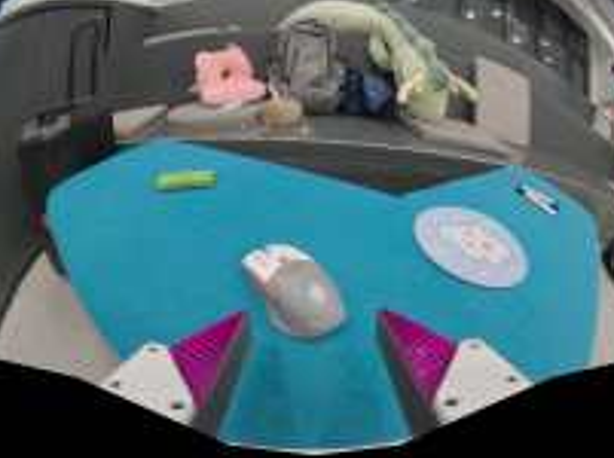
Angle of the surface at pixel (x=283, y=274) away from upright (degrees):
78
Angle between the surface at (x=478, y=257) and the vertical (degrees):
89
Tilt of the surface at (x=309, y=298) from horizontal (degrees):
23
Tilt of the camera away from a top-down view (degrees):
55
